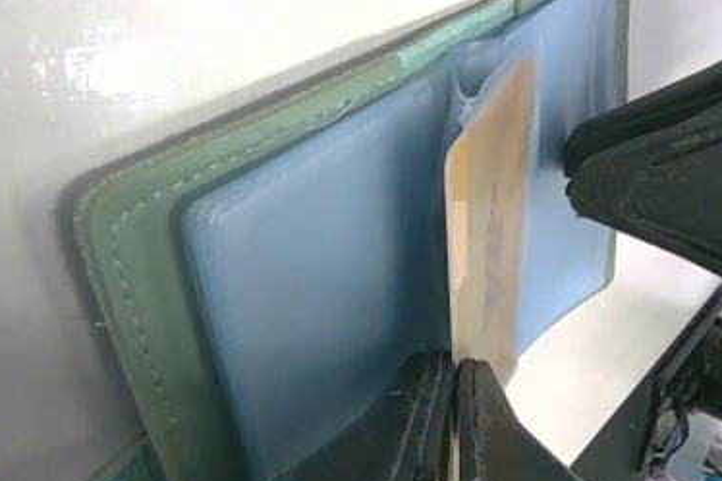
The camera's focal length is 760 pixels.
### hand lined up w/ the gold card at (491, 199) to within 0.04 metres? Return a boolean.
True

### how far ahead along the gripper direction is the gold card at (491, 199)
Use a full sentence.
Along where the gripper points, the separation between its tips and the gold card at (491, 199) is 27 millimetres.

